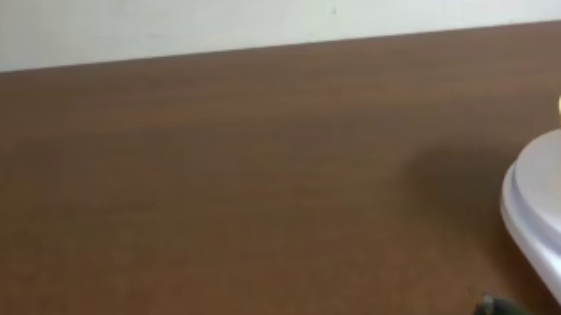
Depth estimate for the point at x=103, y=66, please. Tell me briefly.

Roughly 0.599 meters from the viewpoint.

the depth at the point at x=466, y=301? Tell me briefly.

About 0.327 meters from the camera.

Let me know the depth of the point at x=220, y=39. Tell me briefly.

0.610 meters or so.

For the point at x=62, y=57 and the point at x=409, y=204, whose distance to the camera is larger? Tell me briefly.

the point at x=62, y=57

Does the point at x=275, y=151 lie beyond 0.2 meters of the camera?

yes

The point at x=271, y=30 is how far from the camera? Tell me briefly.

0.612 meters or so.

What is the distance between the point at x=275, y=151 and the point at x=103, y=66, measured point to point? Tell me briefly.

Around 0.254 meters, point to point.

